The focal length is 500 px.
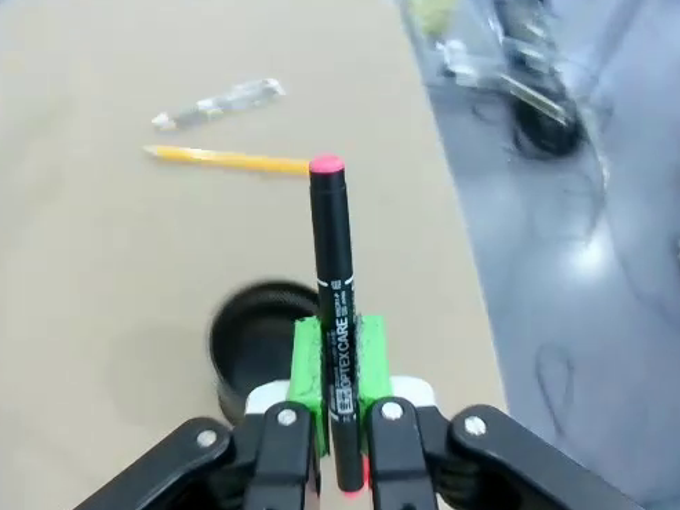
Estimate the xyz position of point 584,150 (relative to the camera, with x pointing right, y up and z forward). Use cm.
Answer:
(103.7, 43.4, 191.8)

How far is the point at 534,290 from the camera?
60.17 inches

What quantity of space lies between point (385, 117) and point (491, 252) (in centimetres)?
114.7

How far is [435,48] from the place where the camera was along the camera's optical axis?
209.1 centimetres

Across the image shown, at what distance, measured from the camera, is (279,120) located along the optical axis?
49.8 centimetres

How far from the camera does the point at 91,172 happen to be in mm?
429

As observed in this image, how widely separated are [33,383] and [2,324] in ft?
0.201

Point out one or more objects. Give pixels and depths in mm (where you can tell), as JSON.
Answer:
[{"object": "pen holder", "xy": [254, 335], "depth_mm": 318}, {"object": "slim dark pen", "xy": [330, 257]}]

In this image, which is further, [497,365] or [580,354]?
[580,354]

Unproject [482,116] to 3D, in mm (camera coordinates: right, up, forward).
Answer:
(572, 553, 1901)

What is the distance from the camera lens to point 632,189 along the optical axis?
1859mm

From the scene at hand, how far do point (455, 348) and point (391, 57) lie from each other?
36.8 centimetres

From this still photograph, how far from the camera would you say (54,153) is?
0.433 m

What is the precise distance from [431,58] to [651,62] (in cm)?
174.1

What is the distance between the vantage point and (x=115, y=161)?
17.35 inches

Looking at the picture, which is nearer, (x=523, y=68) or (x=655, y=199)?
(x=655, y=199)

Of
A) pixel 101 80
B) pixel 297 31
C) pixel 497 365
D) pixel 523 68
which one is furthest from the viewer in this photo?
pixel 523 68

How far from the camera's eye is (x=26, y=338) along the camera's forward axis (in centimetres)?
34.3
